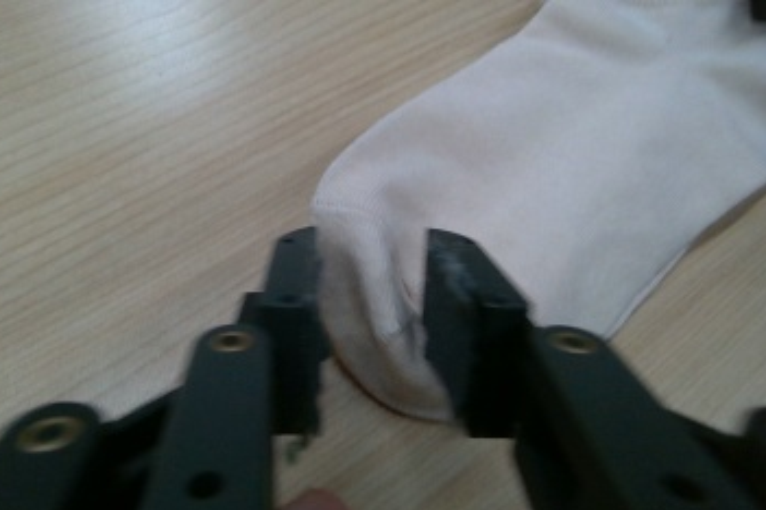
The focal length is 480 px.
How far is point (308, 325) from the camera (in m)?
0.073
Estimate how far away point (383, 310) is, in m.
0.090
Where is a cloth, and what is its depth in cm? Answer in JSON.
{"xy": [592, 142], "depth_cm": 12.3}
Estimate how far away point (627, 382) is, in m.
0.061
